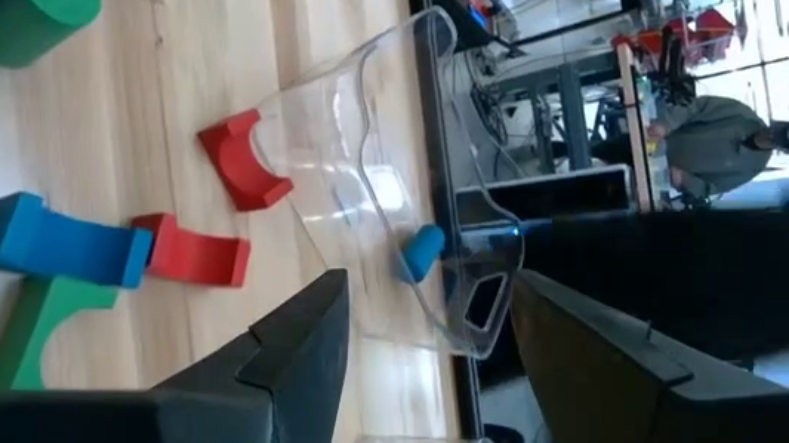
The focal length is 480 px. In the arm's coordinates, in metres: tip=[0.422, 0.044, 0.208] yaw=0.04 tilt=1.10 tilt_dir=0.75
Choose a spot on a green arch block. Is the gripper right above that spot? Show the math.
Green arch block: at (55, 297)
Where the gripper would land: (76, 310)
Offset right in the picture ≈ -0.010 m
Offset up in the picture ≈ 0.004 m
Picture right, in the arm's axes = (cos(yaw), sin(yaw)) = (cos(0.04), sin(0.04)) = (0.999, 0.040)
Picture up, in the arm's axes = (-sin(yaw), cos(yaw)) = (-0.040, 0.999)
Move = offset right × picture right + offset up × picture up = -0.010 × (0.999, 0.040) + 0.004 × (-0.040, 0.999) = (-0.010, 0.004) m
New position = tip + move = (0.422, 0.044) + (-0.010, 0.004) = (0.412, 0.048) m
Length of the move = √((-0.010)² + 0.004²) = 0.011 m
Lined up (within 0.02 m)? 0.011 < 0.02, so yes
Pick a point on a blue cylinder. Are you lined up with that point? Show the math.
Blue cylinder: at (424, 248)
Where the gripper would land: (76, 310)
Offset right in the picture ≈ 0.300 m
Offset up in the picture ≈ 0.073 m
Picture right, in the arm's axes = (cos(yaw), sin(yaw)) = (cos(0.04), sin(0.04)) = (0.999, 0.040)
Picture up, in the arm's axes = (-sin(yaw), cos(yaw)) = (-0.040, 0.999)
Move = offset right × picture right + offset up × picture up = 0.300 × (0.999, 0.040) + 0.073 × (-0.040, 0.999) = (0.297, 0.085) m
New position = tip + move = (0.422, 0.044) + (0.297, 0.085) = (0.719, 0.129) m
Length of the move = √(0.297² + 0.085²) = 0.309 m
Lined up (within 0.02 m)? 0.309 ≥ 0.02, so no
